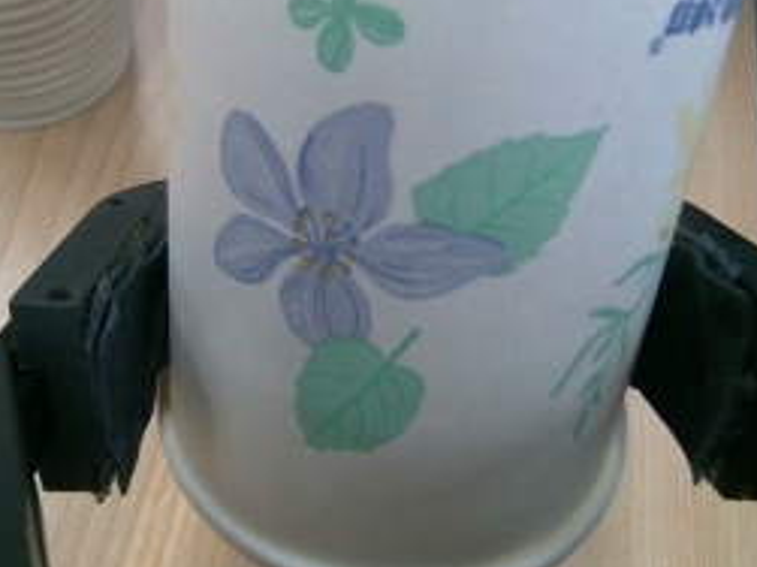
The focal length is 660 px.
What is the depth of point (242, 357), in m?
0.068
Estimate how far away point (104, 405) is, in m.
0.069
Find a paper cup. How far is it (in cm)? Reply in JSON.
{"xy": [450, 16], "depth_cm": 5.0}
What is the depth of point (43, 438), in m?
0.068
